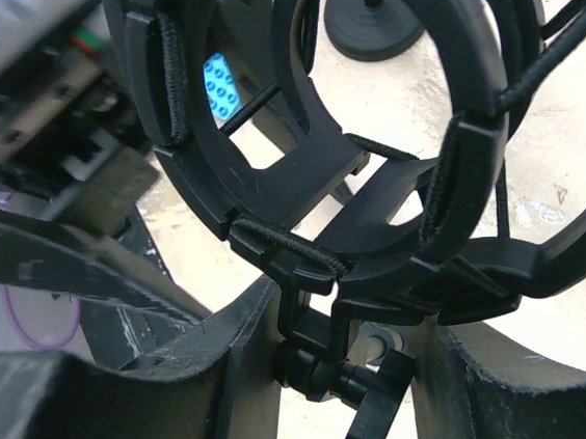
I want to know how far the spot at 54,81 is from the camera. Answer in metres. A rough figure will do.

0.15 metres

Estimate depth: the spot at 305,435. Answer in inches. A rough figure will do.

16 inches

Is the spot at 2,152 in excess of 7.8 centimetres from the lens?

yes

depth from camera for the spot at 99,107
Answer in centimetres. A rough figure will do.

18 centimetres

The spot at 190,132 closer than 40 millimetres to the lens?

no

